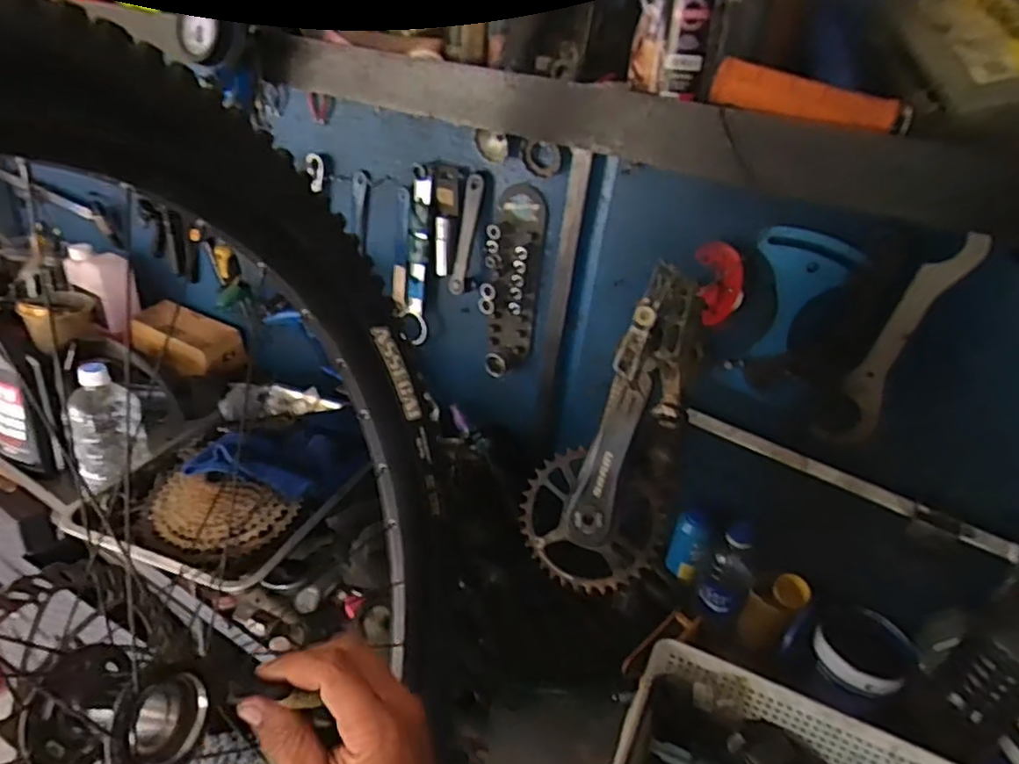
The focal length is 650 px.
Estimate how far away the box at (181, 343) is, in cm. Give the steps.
Edge pixels: (131, 319), (244, 366)
True size ~ 23.1 cm
Apparent size = sqrt((244 - 131)**2 + (366 - 319)**2) = 122 px
Depth = focal length * true size / apparent size = 650 * 23.1 / 122 = 123.1 cm
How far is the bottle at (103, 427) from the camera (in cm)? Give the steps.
Edge pixels: (90, 361), (113, 485)
True size ~ 16.9 cm
Apparent size = sqrt((113 - 90)**2 + (485 - 361)**2) = 126 px
Depth = focal length * true size / apparent size = 650 * 16.9 / 126 = 87.2 cm
